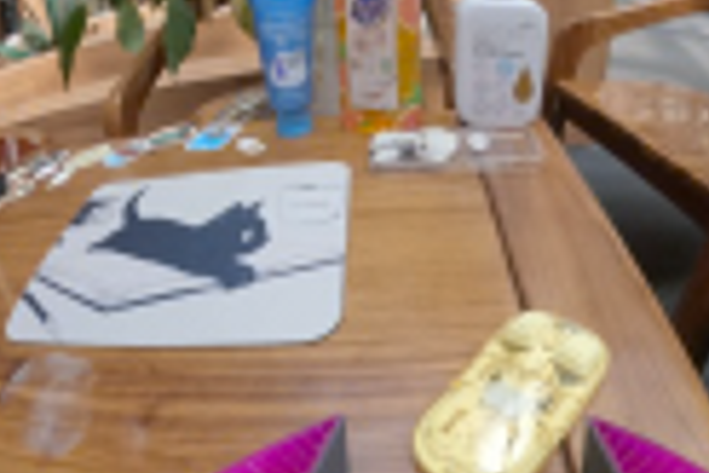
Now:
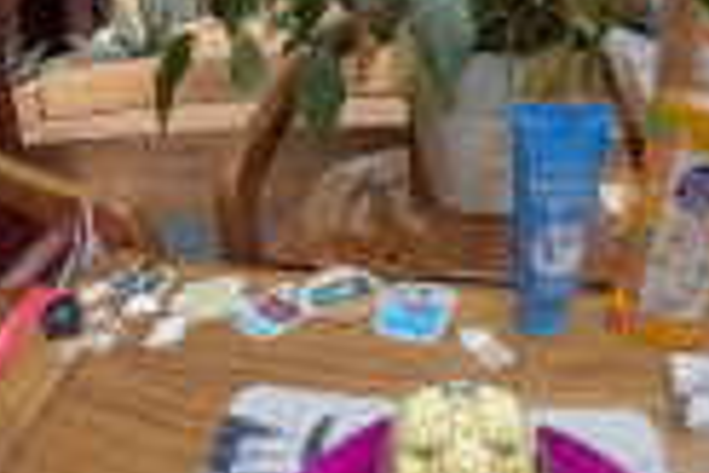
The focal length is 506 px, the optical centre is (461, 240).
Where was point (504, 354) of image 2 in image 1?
[261, 147]
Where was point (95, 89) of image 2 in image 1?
[9, 85]
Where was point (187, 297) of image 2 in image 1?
[75, 159]
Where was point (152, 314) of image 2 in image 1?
[52, 173]
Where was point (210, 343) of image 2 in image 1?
[85, 176]
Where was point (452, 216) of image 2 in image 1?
hidden
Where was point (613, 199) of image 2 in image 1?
hidden
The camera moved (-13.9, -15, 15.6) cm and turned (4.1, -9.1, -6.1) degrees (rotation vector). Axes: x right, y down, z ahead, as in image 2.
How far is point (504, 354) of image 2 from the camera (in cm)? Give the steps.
In image 1: (261, 147)
Lens distortion: too large to triangulate
Estimated depth ≈ 33.5 cm
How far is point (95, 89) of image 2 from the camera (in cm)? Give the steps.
In image 1: (9, 85)
Lens distortion: too large to triangulate
Estimated depth ≈ 181.7 cm
